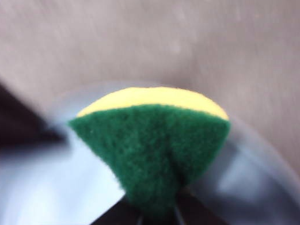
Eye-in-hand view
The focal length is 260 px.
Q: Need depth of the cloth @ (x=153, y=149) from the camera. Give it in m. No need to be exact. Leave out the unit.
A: 0.09
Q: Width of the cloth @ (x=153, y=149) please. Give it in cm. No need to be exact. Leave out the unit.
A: 5
